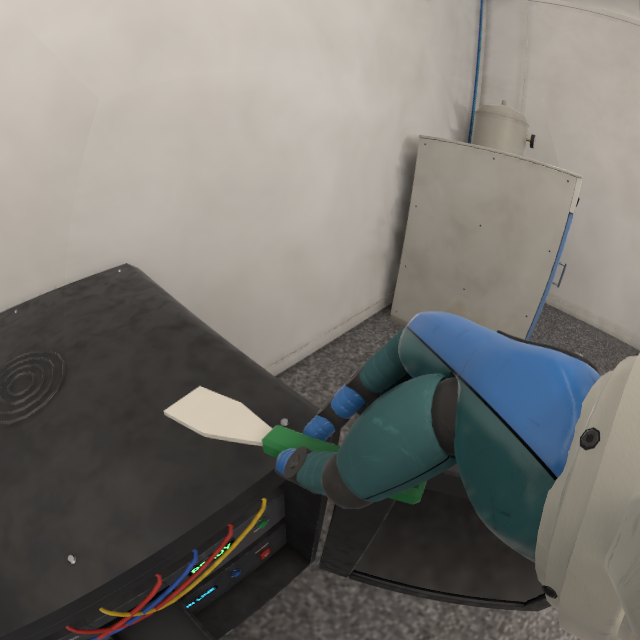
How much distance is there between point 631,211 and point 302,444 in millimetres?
2397

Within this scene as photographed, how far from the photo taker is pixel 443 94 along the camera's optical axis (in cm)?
132.1

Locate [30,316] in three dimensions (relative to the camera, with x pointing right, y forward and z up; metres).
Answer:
(-0.473, 0.385, 0.006)

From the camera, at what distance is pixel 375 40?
84.0 centimetres

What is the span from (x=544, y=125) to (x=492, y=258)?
1.335 meters

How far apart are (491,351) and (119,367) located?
1.211 feet

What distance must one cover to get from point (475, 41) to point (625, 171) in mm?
1249

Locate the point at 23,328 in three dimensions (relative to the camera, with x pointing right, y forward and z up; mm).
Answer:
(-458, 357, -13)

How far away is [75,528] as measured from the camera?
16.1cm

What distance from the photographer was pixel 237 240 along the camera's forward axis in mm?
833

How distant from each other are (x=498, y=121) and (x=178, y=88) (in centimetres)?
160.8

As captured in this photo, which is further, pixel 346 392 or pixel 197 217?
pixel 197 217

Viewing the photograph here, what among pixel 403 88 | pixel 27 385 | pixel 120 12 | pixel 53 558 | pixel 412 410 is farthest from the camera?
pixel 403 88

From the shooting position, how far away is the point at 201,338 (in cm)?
38.1

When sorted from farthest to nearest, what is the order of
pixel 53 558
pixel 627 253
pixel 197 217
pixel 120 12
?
pixel 627 253
pixel 197 217
pixel 120 12
pixel 53 558

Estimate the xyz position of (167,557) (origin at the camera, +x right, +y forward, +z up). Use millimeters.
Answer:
(-112, 177, -175)

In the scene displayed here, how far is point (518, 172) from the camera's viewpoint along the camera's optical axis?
3.084ft

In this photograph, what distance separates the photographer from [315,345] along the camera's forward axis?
1.330 meters

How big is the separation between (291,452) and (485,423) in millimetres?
108

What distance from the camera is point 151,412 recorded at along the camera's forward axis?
0.274 meters

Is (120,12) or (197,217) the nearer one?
(120,12)

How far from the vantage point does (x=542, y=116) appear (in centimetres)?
147.6

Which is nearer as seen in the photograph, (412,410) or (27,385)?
(412,410)
